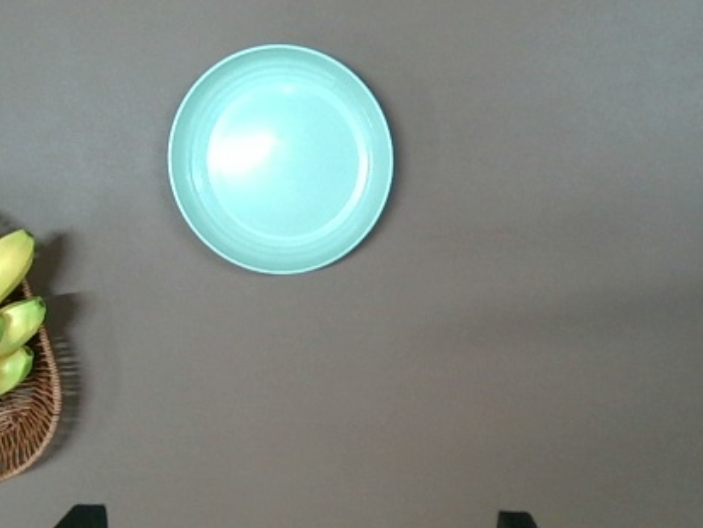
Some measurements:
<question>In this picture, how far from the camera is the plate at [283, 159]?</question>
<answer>about 60.2 centimeters</answer>
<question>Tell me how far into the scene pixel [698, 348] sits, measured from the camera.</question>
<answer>about 63.2 centimeters</answer>
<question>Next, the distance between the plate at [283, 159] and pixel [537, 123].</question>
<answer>about 23.1 centimeters</answer>
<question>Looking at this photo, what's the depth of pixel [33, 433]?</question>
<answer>about 62.4 centimeters</answer>
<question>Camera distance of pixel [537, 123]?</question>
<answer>about 60.4 centimeters</answer>
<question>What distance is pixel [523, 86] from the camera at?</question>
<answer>about 59.9 centimeters</answer>
